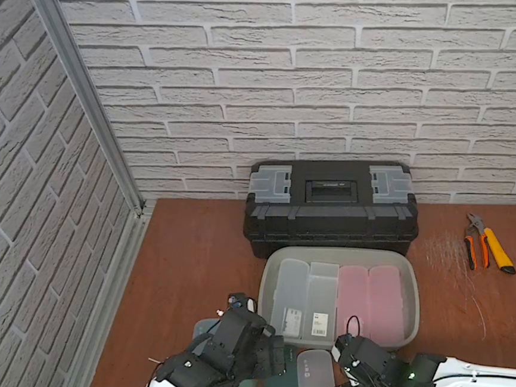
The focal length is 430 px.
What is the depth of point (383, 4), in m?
0.854
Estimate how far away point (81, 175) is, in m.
0.994
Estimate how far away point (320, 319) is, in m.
0.965
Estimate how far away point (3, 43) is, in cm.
74.3
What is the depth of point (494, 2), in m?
0.851
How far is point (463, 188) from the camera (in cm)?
123.7
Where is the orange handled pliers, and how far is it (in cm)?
(477, 225), 118.2 cm
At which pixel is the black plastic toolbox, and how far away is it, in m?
(297, 204), 0.987 m
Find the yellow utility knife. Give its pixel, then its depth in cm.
(505, 265), 109.0 cm
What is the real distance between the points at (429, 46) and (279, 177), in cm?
43.9
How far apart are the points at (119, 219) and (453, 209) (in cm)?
93.4
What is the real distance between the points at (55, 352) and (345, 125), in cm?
82.6
